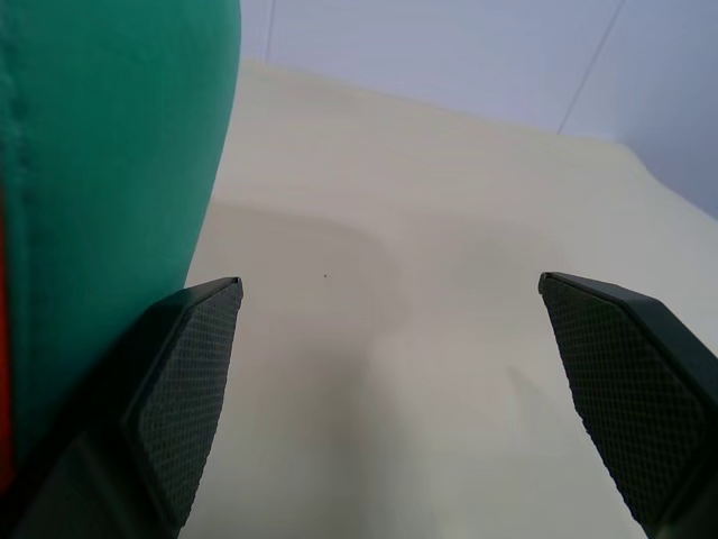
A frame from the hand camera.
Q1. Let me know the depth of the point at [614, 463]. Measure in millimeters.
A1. Depth: 73 mm.

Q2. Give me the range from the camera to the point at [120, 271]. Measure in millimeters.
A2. About 64 mm.

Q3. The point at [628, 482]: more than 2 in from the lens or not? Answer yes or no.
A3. yes

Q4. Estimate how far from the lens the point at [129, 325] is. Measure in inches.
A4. 3 in or so.

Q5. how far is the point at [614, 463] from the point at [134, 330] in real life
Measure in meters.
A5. I'd say 0.08 m.

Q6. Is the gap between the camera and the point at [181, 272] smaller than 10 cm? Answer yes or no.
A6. yes

